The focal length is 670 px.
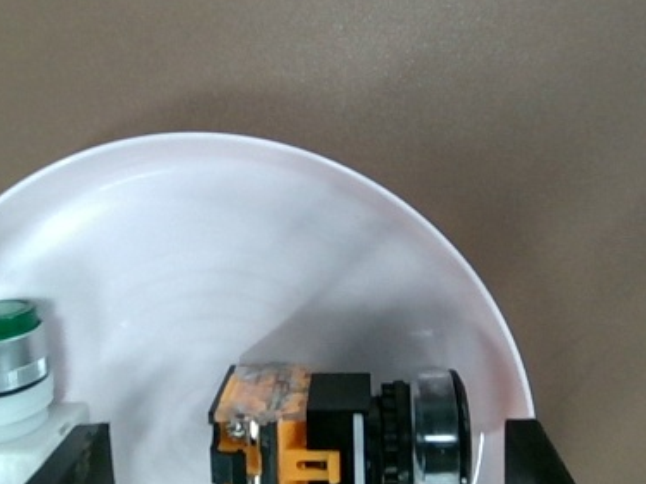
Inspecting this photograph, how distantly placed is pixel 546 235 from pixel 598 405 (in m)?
0.056

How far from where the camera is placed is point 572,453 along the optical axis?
0.682 feet

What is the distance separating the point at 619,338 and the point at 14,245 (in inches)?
7.14

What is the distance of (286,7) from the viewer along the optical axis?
18.7 centimetres

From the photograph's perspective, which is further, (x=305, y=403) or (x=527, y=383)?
(x=527, y=383)

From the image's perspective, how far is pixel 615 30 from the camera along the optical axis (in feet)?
0.598

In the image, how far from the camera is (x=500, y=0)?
18.3cm

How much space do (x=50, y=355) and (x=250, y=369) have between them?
0.062 m

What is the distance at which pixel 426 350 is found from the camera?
19.9 centimetres

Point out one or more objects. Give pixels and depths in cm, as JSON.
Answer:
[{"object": "orange switch", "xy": [335, 441], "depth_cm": 17.8}, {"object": "pink plate", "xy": [228, 223], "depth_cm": 19.6}]

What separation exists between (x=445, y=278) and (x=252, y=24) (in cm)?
9.1

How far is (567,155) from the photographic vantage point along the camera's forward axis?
0.190m

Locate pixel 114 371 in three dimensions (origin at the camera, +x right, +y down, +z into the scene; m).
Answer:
(-0.064, 0.039, 0.210)

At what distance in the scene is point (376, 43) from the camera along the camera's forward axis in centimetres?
18.8

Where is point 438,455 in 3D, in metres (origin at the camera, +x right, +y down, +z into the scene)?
(0.031, 0.056, 0.179)

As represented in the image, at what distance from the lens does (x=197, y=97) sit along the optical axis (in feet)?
0.637
